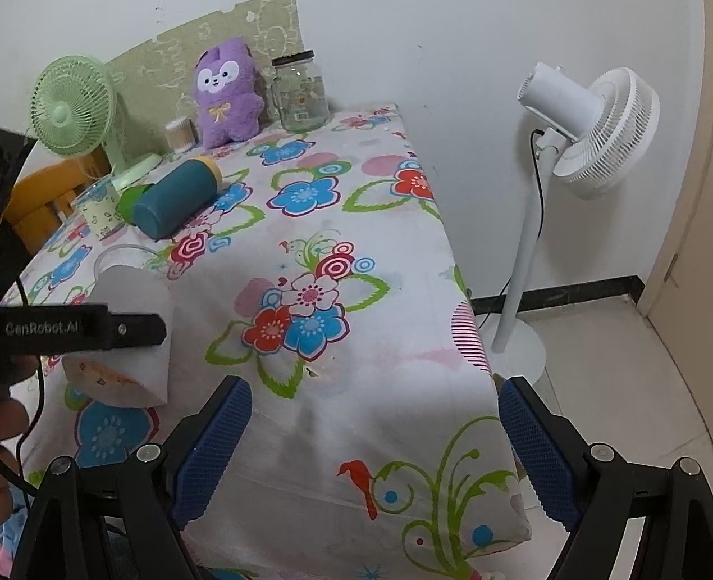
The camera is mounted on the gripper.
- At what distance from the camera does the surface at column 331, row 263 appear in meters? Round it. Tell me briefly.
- Around 0.26 m.
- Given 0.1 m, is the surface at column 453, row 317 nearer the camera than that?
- No.
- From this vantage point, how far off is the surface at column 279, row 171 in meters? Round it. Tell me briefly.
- 0.43 m, roughly.
